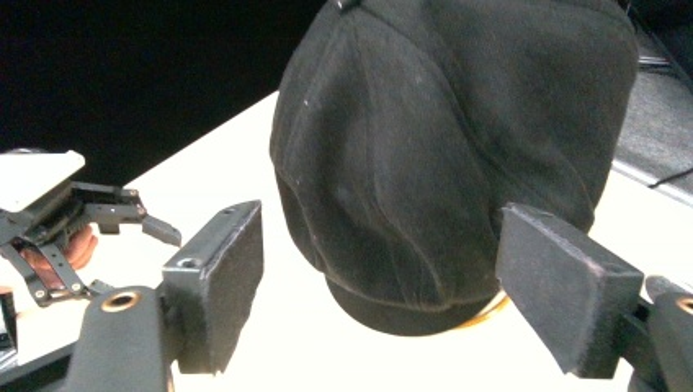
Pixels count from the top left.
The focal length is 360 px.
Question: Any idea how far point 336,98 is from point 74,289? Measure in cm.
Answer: 27.8 centimetres

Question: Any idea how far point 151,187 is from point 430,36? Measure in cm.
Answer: 48.4 centimetres

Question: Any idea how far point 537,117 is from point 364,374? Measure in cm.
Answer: 24.6 centimetres

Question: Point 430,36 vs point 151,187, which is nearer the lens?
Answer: Point 430,36

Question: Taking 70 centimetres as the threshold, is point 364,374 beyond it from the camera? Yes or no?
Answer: No

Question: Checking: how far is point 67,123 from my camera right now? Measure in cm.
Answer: 96.2 centimetres

